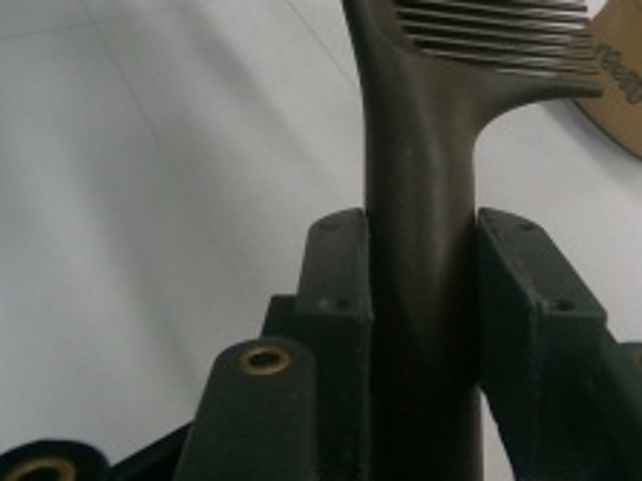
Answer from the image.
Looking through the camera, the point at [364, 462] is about 0.08 metres away.
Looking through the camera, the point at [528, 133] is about 0.29 metres away.
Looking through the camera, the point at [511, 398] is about 0.08 metres away.
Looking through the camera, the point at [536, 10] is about 0.09 metres away.
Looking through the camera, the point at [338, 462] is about 0.07 metres away.
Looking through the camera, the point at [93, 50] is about 0.27 metres away.
